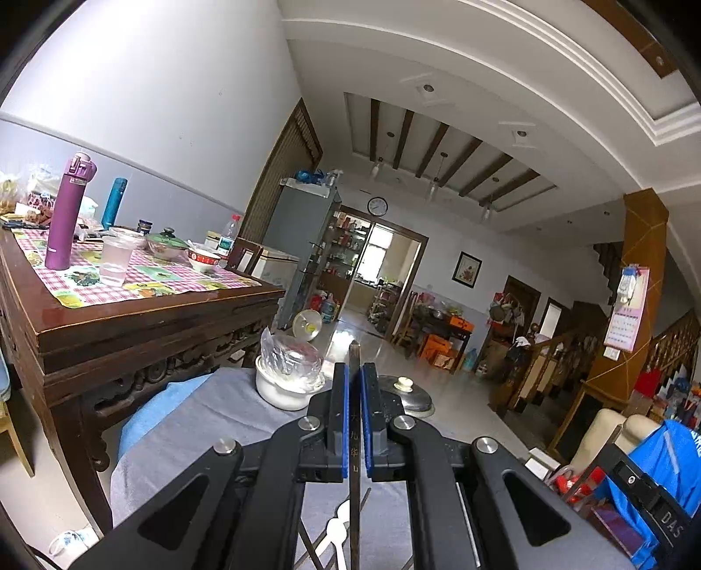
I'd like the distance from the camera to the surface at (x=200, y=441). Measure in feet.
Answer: 1.3 feet
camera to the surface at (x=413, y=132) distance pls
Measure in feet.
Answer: 9.1 feet
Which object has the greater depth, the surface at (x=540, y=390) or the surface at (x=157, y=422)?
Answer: the surface at (x=540, y=390)
